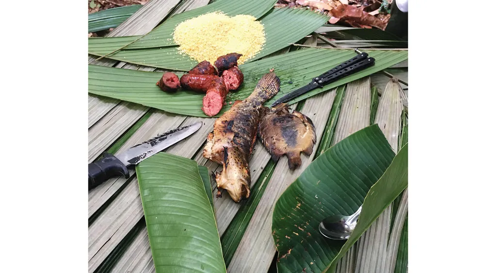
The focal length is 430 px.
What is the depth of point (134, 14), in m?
1.041
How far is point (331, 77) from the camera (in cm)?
87.9
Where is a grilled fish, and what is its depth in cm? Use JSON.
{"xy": [238, 138], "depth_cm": 73.6}
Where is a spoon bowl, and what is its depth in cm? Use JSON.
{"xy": [339, 226], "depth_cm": 59.1}
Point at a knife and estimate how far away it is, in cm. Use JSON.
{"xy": [134, 155], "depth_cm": 69.7}
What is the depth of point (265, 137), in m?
0.769
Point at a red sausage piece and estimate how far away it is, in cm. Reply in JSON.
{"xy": [197, 81], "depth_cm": 85.0}
